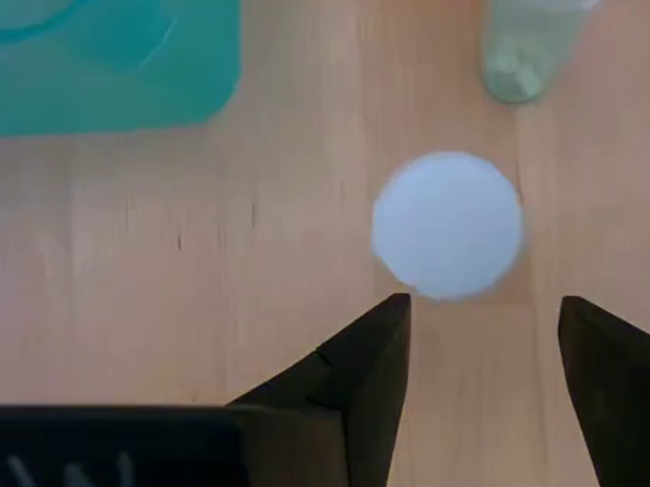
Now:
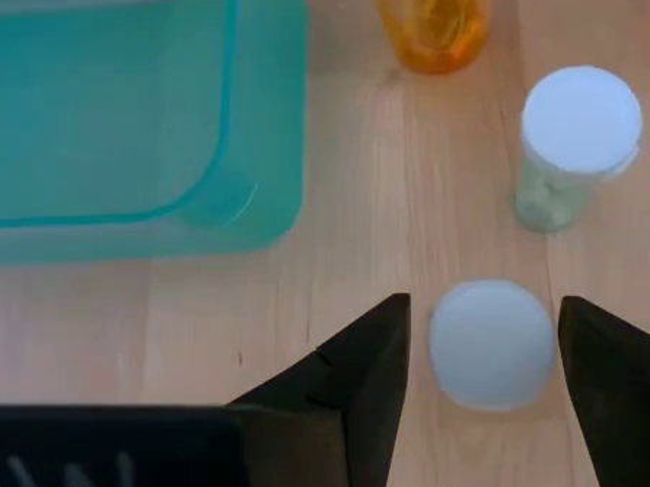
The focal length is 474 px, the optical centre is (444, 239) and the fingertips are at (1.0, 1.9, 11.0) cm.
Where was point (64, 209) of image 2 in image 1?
out of view
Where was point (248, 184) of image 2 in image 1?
[165, 20]
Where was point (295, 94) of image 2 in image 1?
out of view
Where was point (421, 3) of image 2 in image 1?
out of view
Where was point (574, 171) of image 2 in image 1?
out of view
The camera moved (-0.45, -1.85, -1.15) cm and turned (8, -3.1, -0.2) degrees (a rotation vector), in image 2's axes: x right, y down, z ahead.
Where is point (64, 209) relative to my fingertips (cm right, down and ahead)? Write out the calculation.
In image 1: out of view, so can't triangulate
Depth: about 18.0 cm
Right of the camera: about -14.6 cm
Down from the camera: about -1.2 cm
From the fingertips = (right, down, depth) - fingertips = (-14.6, -1.2, 18.0) - (1.0, 1.9, 11.0) = (-15.6, -3.1, 7.0) cm
Would closing now pinch that exact spot? no
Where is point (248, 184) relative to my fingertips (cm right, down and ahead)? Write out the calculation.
In image 1: (165, 20)
Lens distortion: small
With the camera's turn undone = (165, 20) rotated by (-8, 3.1, 0.2) degrees = (212, 100)
Parallax in y = 100 - 184 = -84 px
Pixels from centre = 100 - 239 = -139 px
Depth = (focal length * move down - pixels from centre * move ahead) / parallax = (474 * (-1.85) - (-139) * (-1.15)) / (-84) = (-876.9 - 159.85) / (-84) = -1036.75 / (-84) = 12.3 cm
Right of the camera = (x - centre x) * depth / focal length = (248 - 444) * 12.3 / 474 = -5.1 cm
Down from the camera = (y - centre y) * depth / focal length = (184 - 239) * 12.3 / 474 = -1.4 cm
From the fingertips = (right, down, depth) - fingertips = (-5.1, -1.4, 12.3) - (1.0, 1.9, 11.0) = (-6.1, -3.3, 1.3) cm
Would closing now pinch that exact spot? no
